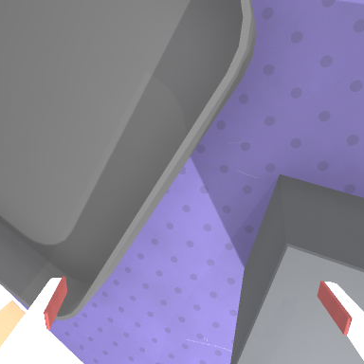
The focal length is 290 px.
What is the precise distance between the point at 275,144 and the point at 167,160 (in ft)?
0.26

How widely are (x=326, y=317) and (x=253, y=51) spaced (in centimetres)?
15.2

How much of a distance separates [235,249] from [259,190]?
5.4 cm

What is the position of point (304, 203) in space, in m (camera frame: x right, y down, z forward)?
(0.066, 0.012, 0.160)

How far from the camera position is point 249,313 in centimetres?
14.5

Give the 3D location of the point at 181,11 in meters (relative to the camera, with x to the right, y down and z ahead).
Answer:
(-0.001, -0.111, 0.186)

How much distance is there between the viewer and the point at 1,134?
25.9 centimetres

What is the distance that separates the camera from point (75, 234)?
0.887 ft

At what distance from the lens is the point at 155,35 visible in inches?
7.66

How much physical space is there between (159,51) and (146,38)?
0.01 metres

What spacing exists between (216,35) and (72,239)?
216 mm

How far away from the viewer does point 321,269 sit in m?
0.11

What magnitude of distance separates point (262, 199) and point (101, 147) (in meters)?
0.13

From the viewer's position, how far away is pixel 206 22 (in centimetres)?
18.4

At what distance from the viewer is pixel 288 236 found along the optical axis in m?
0.12

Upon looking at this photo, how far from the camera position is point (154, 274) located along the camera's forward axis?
261mm

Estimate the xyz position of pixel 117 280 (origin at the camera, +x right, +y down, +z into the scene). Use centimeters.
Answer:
(-6.4, 9.6, 27.7)

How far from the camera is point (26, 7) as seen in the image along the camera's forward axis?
0.21 metres
